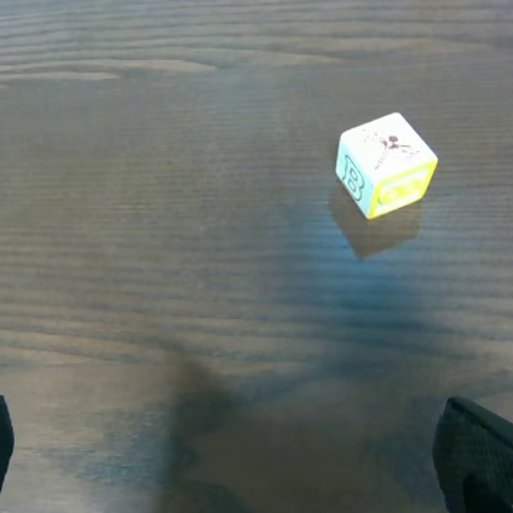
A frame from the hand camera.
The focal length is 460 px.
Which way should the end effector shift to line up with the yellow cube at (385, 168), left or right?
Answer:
right
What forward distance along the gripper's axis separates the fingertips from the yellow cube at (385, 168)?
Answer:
0.119 m
